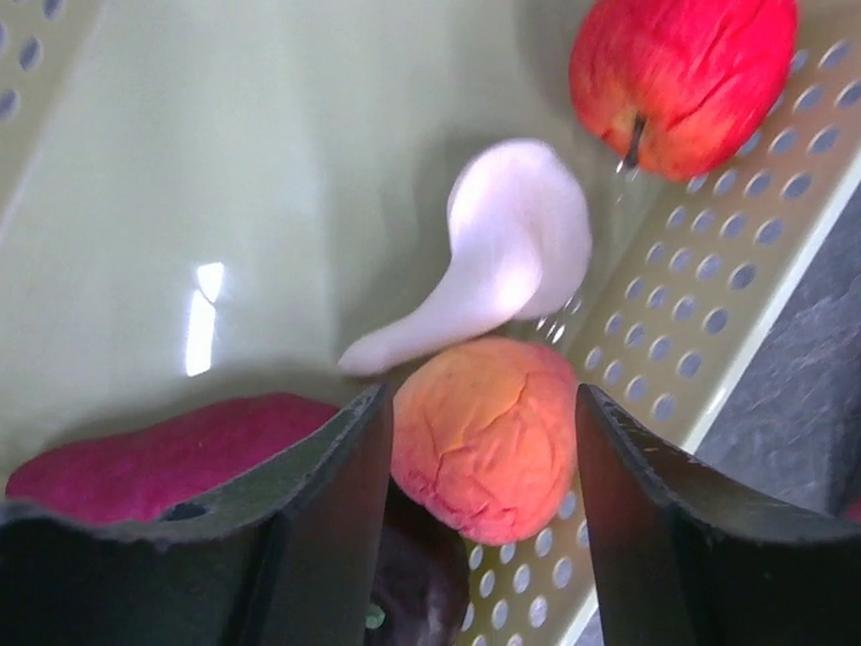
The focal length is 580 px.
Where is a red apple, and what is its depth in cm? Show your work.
Pixel: (680, 74)
Opposite edges: (569, 90), (782, 90)
Size in pixels = 782 - 569 = 213 px
Physical size: about 6.2 cm
Depth = focal length * physical size / size in pixels = 580 * 6.2 / 213 = 16.9 cm
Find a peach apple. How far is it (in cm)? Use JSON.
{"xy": [484, 434], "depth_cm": 16.5}
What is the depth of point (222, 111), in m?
0.186
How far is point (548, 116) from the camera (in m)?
0.212
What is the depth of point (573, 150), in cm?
21.8
